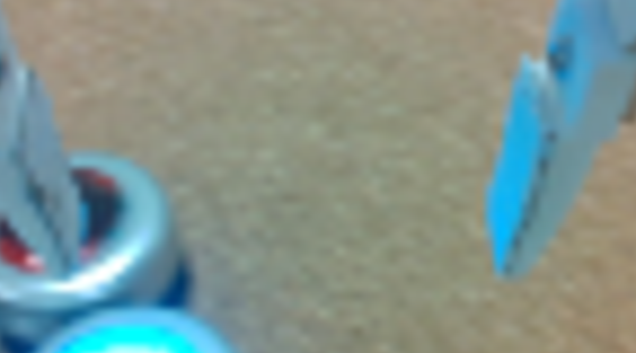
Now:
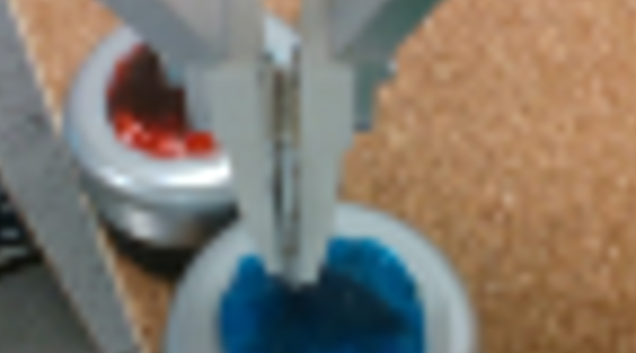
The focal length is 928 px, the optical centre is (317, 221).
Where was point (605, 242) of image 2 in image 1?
[393, 350]
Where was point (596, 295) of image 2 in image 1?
out of view
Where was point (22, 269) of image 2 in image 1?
out of view
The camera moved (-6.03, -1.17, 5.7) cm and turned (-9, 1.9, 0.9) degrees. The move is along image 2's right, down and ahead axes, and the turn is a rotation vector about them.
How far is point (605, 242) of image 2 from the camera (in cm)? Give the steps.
In image 1: (393, 350)
Lens distortion: small
Corrected for the turn = (393, 350) rotated by (9, -1.9, -0.9) degrees = (362, 202)
Disparity in x = 362 - 605 = -243 px
Pixels from centre = 362 - 317 = 45 px
Depth = (focal length · move right - pixels from centre · move ahead) / disparity = (928 · (-6.03) - 45 · 5.7) / (-243) = (-5595.84 - 256.5) / (-243) = -5852.34 / (-243) = 24.1 cm
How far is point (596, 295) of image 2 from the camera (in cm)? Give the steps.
In image 1: out of view, so can't triangulate
Depth by eye ≈ 23.4 cm
